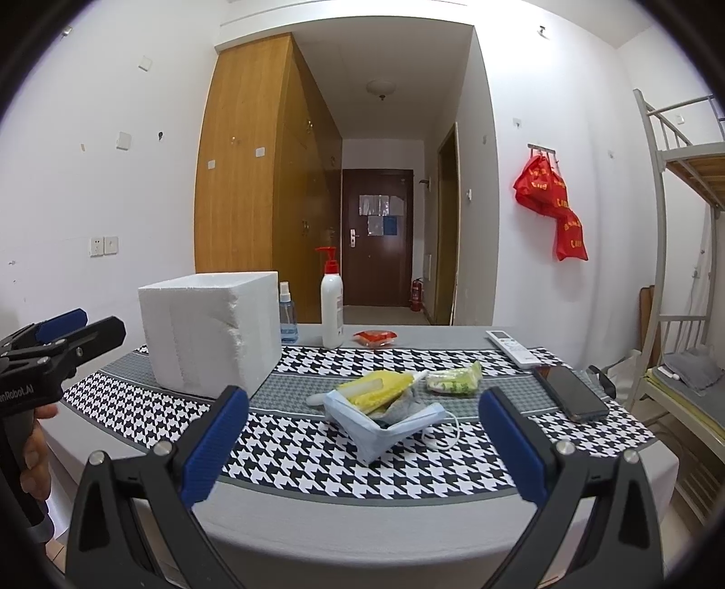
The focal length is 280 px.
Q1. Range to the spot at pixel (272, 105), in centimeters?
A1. 133.0

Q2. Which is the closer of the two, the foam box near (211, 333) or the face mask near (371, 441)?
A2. face mask

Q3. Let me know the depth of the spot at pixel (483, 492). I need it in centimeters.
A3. 19.6

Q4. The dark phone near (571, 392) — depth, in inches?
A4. 12.6

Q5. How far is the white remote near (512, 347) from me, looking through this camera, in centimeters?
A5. 49.6

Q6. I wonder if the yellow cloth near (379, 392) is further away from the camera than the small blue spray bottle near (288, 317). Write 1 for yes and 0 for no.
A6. 0

